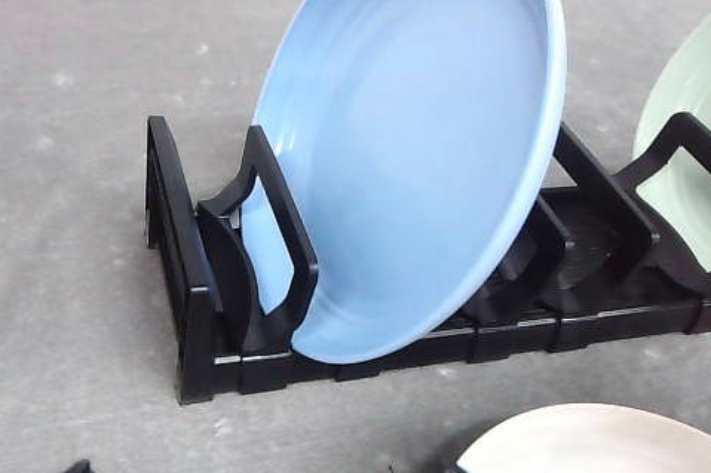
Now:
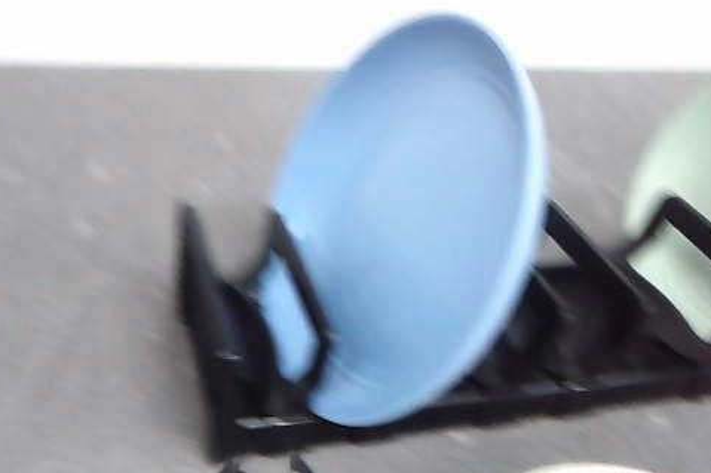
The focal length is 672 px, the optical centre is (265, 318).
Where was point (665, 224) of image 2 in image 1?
[676, 147]
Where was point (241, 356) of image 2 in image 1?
[214, 288]
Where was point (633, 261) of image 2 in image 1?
[638, 186]
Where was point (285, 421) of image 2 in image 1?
[266, 360]
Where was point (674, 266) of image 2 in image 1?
[682, 191]
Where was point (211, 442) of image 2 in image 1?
[181, 381]
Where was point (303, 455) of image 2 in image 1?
[282, 393]
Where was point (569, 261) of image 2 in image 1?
[570, 182]
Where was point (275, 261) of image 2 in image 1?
[254, 181]
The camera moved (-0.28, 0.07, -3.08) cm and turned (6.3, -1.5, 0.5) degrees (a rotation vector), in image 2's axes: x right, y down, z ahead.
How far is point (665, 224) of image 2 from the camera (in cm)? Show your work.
Same point in image 1: (676, 147)
Lens distortion: small
With the camera's turn undone = (676, 147) rotated by (-6.3, 1.5, -0.5) degrees = (690, 218)
Shift in x = 690 − 665 = 25 px
Pixels from centre = 690 − 265 = 425 px
Depth = (focal length × move right − pixels from centre × move ahead) / shift = (672 × (-0.28) − 425 × (-3.08)) / 25 = (-188.16 − (-1309)) / 25 = 1120.84 / 25 = 44.8 cm
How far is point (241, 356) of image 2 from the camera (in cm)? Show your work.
Same point in image 1: (214, 288)
Lens distortion: small
With the camera's turn undone = (214, 288) rotated by (-6.3, 1.5, -0.5) degrees = (232, 362)
Shift in x = 232 − 241 = -9 px, too small to triangulate
Depth by eye ≈ 38.1 cm
